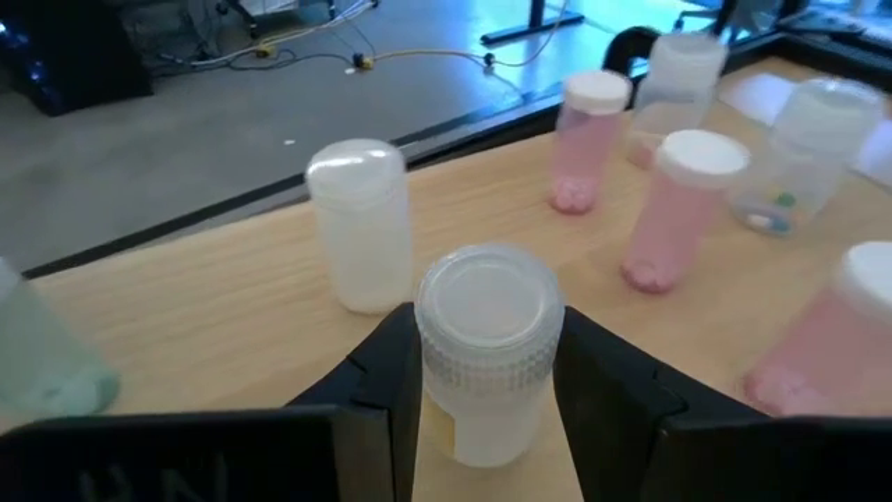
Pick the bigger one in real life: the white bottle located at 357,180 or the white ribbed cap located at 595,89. The white bottle
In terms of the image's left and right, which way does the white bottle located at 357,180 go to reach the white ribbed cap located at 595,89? Right
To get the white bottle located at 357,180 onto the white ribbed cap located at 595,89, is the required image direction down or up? Up
